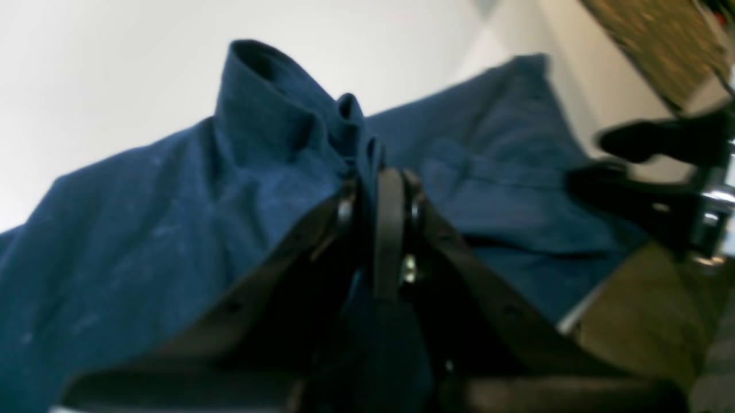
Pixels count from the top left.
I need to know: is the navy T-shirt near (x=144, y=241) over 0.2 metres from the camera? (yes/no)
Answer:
no
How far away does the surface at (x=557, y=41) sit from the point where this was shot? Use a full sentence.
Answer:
The surface at (x=557, y=41) sits 0.332 metres from the camera.
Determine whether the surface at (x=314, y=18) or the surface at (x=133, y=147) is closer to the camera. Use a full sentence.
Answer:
Looking at the surface at (x=314, y=18) and the surface at (x=133, y=147), the camera sits closer to the surface at (x=133, y=147).
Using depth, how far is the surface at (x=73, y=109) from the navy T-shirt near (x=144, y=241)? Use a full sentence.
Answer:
A string stretched from the surface at (x=73, y=109) to the navy T-shirt near (x=144, y=241) would measure 0.084 metres.
